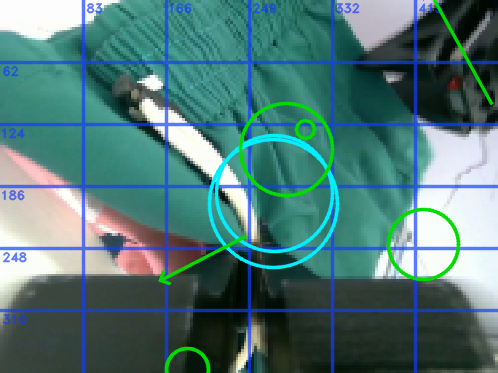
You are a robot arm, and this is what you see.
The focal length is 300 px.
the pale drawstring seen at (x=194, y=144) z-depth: 108 mm
